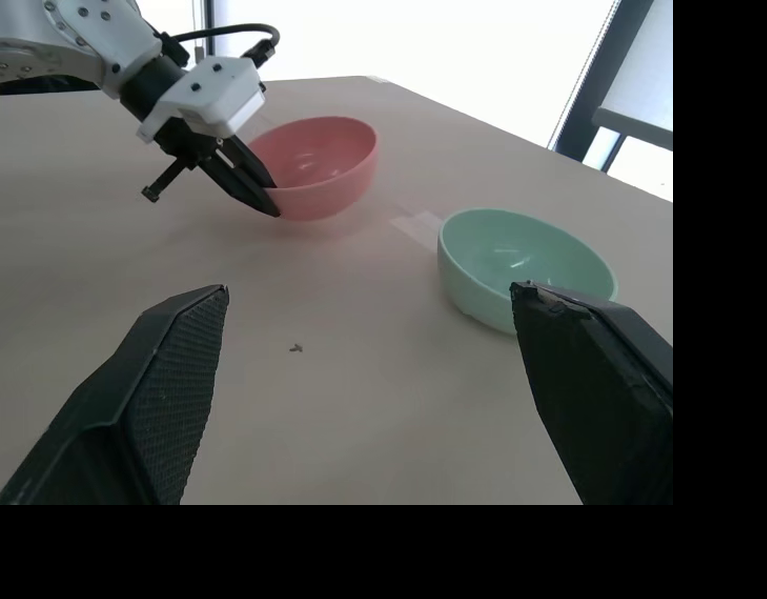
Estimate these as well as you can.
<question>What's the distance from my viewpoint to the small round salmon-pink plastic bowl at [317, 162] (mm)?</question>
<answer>The camera is separated from the small round salmon-pink plastic bowl at [317, 162] by 414 millimeters.</answer>
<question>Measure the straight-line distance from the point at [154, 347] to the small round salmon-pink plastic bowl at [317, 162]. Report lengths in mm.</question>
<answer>As the crow flies, the point at [154, 347] to the small round salmon-pink plastic bowl at [317, 162] is 363 millimeters.</answer>
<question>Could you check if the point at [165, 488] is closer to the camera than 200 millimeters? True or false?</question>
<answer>true</answer>
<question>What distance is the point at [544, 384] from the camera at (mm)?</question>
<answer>Relative to the camera, the point at [544, 384] sits at a depth of 83 millimeters.</answer>
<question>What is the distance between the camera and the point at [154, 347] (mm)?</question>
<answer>The range from the camera to the point at [154, 347] is 67 millimeters.</answer>
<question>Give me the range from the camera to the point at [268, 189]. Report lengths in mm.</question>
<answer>In camera coordinates, the point at [268, 189] has a depth of 339 millimeters.</answer>
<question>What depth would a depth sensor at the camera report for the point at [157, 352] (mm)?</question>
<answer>The estimated depth of the point at [157, 352] from the camera is 66 millimeters.</answer>
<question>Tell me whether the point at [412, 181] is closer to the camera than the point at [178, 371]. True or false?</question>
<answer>false</answer>
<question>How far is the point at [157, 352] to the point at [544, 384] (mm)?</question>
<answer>The point at [544, 384] lies at a distance from the point at [157, 352] of about 74 millimeters.</answer>
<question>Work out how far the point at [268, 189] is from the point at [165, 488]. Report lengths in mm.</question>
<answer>Measured point to point, the point at [268, 189] and the point at [165, 488] are 288 millimeters apart.</answer>
